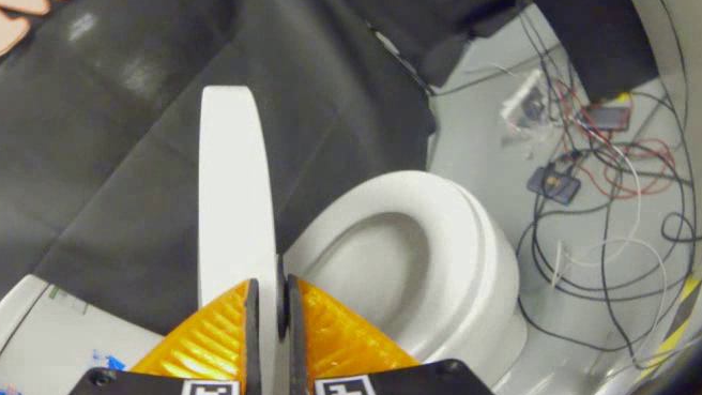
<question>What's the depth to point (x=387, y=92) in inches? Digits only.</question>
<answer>41</answer>
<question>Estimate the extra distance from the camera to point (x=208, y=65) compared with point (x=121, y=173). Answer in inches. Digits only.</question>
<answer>5</answer>
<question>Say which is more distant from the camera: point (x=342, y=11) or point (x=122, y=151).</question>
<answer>point (x=342, y=11)</answer>
